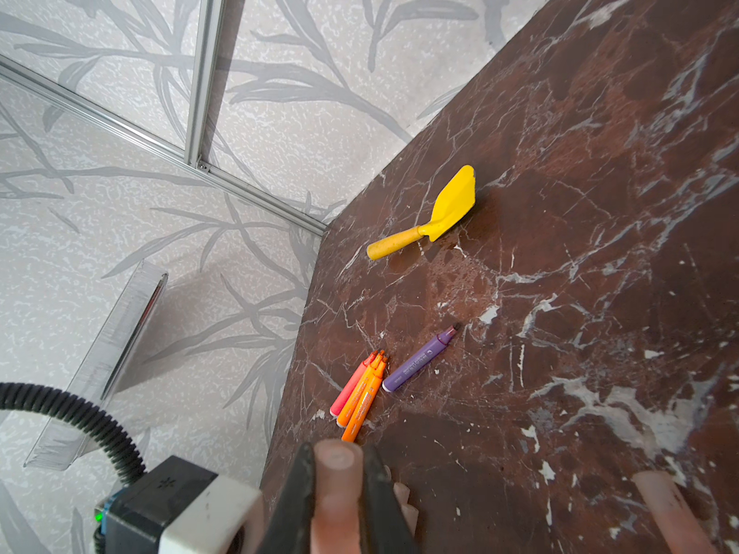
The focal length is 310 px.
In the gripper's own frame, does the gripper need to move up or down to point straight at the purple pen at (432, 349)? down
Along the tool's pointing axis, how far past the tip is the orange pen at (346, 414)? 245 mm
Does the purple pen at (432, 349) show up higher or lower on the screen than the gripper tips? higher
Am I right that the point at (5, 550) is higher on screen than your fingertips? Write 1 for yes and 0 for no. 0
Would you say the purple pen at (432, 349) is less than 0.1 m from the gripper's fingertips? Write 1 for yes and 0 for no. 0
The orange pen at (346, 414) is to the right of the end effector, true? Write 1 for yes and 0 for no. 1
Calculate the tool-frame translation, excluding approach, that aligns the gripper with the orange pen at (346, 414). right by 22 mm, then down by 262 mm
